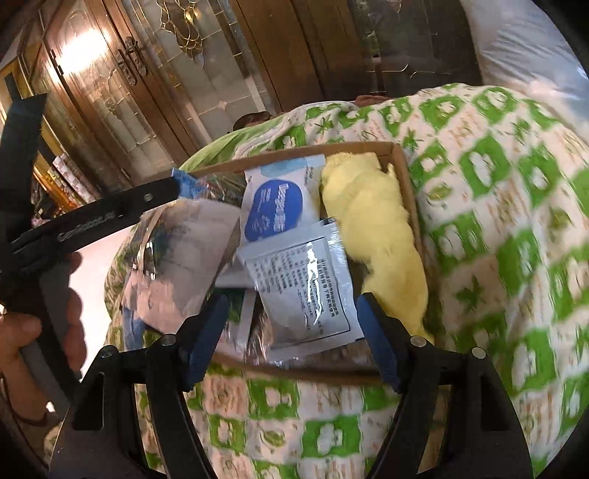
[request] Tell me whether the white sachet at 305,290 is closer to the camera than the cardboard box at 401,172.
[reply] yes
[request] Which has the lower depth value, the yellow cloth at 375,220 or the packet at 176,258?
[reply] yellow cloth
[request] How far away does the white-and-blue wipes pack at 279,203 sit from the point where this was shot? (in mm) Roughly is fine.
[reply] 183
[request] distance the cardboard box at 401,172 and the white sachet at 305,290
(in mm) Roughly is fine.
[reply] 125
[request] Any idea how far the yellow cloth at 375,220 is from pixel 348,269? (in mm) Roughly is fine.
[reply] 36
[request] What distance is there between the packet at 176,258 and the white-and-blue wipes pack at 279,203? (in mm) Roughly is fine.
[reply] 106
